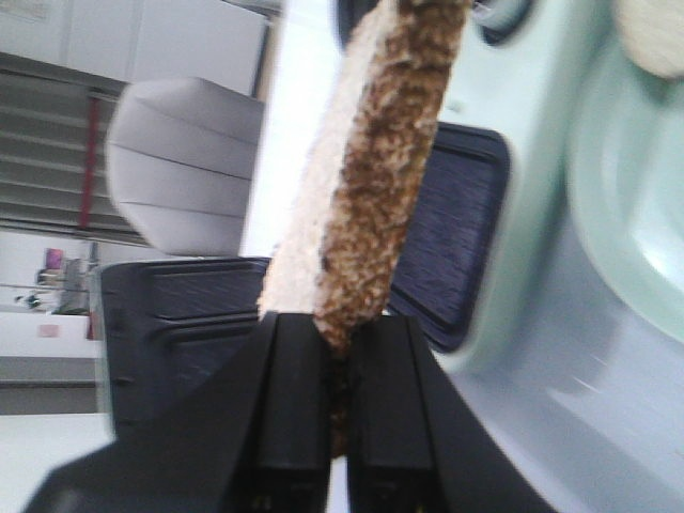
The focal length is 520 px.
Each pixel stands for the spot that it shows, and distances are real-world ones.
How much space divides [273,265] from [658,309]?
0.19m

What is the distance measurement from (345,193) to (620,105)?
9.82 inches

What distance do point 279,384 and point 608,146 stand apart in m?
0.27

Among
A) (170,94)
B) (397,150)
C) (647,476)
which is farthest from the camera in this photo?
(170,94)

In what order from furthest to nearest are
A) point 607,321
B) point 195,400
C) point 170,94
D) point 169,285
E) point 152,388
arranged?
point 170,94, point 169,285, point 152,388, point 607,321, point 195,400

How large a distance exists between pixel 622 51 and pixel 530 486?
282 mm

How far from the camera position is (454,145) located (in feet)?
1.11

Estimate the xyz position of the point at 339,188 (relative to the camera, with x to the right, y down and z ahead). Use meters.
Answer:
(-0.001, -0.009, 0.103)

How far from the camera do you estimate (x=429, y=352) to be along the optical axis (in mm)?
98

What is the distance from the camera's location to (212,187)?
1531 millimetres

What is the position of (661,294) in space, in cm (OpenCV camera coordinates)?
(15.7, 3.0, 26.0)

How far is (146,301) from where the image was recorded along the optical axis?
0.40 metres

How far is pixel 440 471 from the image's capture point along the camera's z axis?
6.9 centimetres

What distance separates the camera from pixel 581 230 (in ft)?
0.94

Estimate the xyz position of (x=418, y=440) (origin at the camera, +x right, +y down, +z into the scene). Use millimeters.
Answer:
(11, 30, 77)

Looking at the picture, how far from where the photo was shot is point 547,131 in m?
0.29

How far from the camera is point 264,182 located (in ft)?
2.67

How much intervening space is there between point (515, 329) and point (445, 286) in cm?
6.1

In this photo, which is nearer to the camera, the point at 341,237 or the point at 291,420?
the point at 291,420

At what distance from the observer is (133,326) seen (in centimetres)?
36.6

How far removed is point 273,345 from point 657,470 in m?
0.25

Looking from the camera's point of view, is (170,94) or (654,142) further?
(170,94)

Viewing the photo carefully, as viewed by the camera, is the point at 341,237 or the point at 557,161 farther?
the point at 557,161
